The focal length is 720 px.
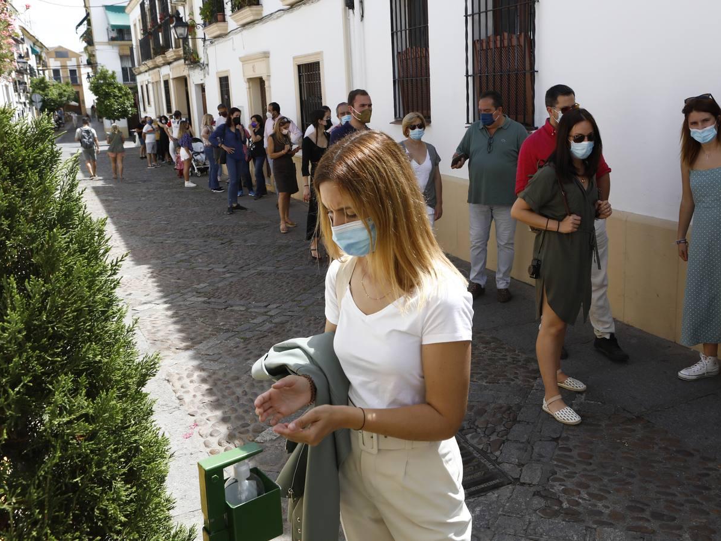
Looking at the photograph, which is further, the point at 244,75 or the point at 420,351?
the point at 244,75

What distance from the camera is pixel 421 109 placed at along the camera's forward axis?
8.79 metres

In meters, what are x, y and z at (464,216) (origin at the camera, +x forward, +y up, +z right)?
(7.78, 0.59, 1.13)

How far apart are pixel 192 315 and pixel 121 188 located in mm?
11625

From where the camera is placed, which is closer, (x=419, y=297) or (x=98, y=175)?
(x=419, y=297)

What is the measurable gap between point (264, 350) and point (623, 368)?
103 inches

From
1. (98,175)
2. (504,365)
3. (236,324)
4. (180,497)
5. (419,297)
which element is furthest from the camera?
(98,175)

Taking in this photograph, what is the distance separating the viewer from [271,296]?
23.1ft

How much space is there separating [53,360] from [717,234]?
3813 millimetres

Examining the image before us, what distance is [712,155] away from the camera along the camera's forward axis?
13.8 ft

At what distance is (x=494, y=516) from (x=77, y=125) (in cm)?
6734

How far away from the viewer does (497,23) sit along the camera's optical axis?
705 cm

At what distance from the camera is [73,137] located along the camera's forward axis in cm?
4690

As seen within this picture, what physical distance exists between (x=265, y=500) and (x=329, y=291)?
0.60 meters

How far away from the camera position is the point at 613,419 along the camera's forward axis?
13.3 ft

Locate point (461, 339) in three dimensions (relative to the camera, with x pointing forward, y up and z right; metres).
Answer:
(1.73, -0.17, 0.24)

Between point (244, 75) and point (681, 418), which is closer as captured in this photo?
point (681, 418)

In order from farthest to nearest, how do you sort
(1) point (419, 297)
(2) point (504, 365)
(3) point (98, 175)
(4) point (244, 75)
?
(3) point (98, 175)
(4) point (244, 75)
(2) point (504, 365)
(1) point (419, 297)

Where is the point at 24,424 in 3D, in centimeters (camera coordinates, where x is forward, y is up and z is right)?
(177, -38, -82)

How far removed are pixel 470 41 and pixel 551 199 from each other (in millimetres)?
3904

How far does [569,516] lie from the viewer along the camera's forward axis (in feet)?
10.4

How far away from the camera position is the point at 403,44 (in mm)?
8992

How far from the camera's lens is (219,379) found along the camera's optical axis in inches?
198
